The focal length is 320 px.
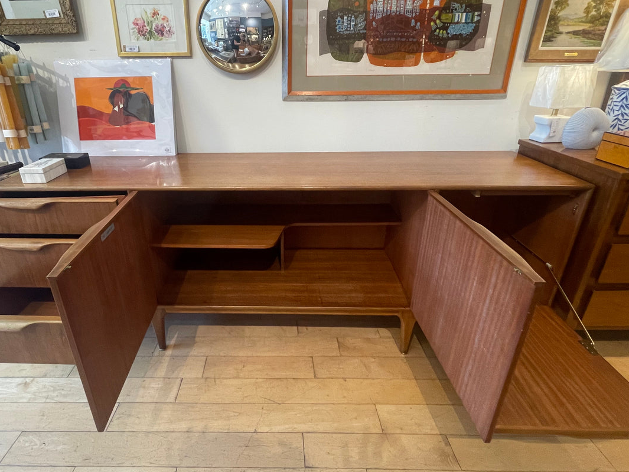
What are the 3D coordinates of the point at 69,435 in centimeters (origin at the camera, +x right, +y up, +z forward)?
(-78, -62, 99)

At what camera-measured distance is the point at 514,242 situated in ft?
5.02

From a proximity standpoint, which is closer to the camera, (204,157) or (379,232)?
(204,157)

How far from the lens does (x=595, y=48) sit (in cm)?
138

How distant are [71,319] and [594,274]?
5.14 ft

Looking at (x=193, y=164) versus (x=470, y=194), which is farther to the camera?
(x=470, y=194)

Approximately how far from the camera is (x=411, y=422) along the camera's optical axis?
3.71 feet

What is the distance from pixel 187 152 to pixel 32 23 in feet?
2.60

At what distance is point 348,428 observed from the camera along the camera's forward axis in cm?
109

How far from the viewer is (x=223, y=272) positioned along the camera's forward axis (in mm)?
1423

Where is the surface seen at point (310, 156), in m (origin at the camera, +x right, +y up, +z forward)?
(-0.03, 0.37, 1.41)

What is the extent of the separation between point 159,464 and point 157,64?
4.77 ft

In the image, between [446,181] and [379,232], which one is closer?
[446,181]

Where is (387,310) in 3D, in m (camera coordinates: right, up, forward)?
(0.26, -0.27, 1.28)

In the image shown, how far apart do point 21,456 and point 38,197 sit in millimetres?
788

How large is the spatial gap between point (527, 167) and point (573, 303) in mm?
510

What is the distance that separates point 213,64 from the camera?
126 cm

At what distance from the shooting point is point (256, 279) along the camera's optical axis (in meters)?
1.39

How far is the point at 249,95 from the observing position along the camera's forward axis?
1340 millimetres

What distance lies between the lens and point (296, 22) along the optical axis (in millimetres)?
1216

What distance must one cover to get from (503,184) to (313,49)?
883 mm
